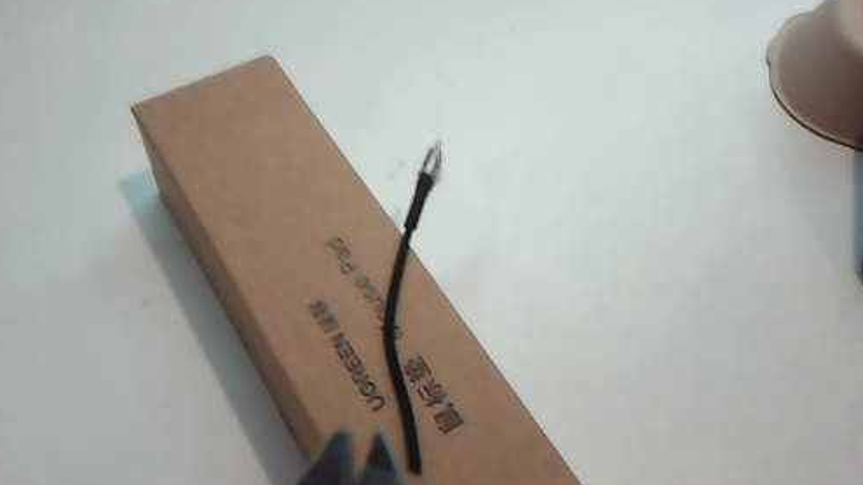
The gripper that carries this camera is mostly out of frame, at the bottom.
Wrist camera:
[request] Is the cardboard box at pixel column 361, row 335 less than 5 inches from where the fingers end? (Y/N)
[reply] N
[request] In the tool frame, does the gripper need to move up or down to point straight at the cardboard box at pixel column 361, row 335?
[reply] Down
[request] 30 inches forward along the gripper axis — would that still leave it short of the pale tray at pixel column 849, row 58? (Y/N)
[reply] N
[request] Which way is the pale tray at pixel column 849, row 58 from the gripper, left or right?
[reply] Right
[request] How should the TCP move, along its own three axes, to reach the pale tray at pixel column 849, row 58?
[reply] Right by 9.3 inches; down by 3.7 inches; forward by 13.8 inches
